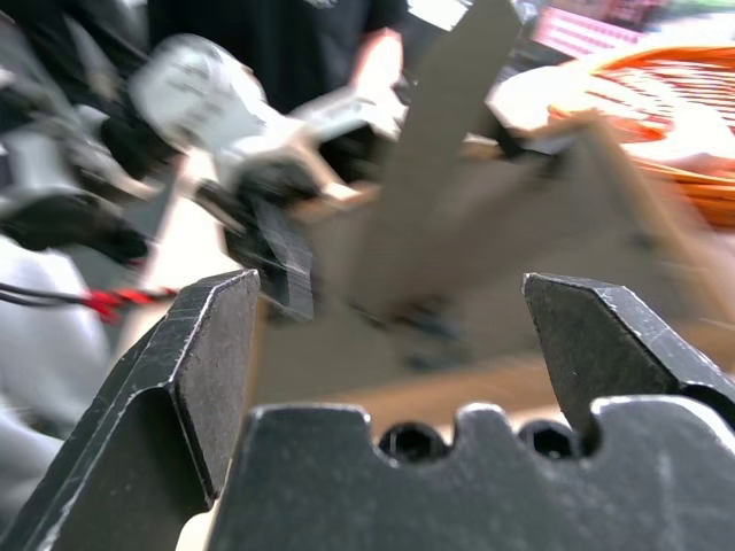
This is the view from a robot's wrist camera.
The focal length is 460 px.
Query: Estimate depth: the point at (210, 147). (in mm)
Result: 294
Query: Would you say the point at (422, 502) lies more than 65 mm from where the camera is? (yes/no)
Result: no
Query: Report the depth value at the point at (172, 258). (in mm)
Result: 468
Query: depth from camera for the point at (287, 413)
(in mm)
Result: 53
